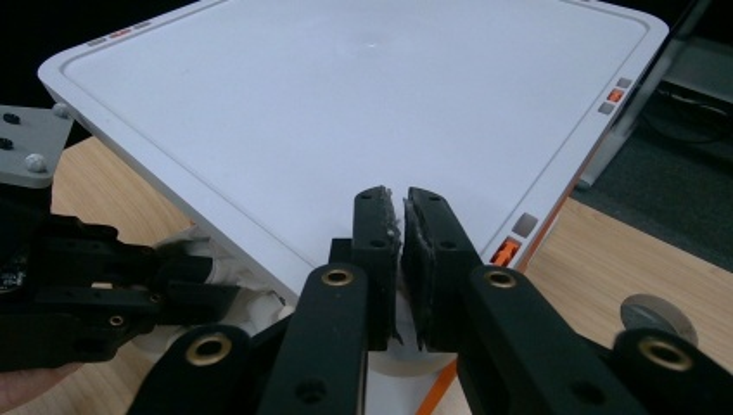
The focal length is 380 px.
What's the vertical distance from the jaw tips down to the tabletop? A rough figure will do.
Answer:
Approx. 175 millimeters.
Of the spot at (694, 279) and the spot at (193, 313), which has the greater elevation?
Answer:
The spot at (193, 313).
